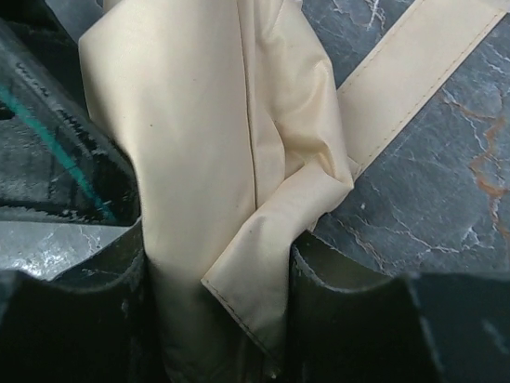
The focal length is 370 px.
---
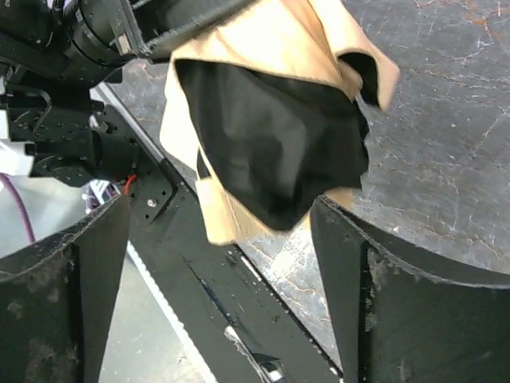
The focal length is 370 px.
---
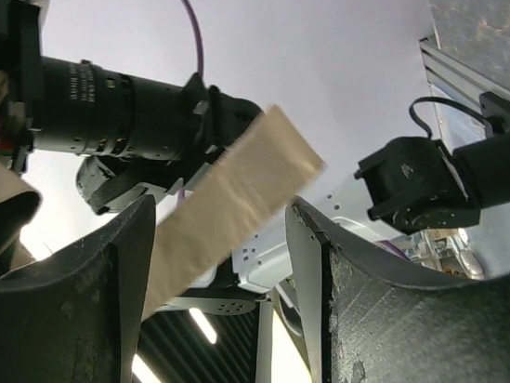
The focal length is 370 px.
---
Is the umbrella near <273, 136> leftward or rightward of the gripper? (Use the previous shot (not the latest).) Right.
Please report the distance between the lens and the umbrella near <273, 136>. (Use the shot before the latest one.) 16.4 cm.
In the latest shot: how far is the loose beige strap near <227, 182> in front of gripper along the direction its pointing 0.9 cm.
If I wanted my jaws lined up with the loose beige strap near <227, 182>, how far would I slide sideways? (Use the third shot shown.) Right: 0.3 cm.
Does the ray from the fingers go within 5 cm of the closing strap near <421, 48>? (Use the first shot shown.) Nope.
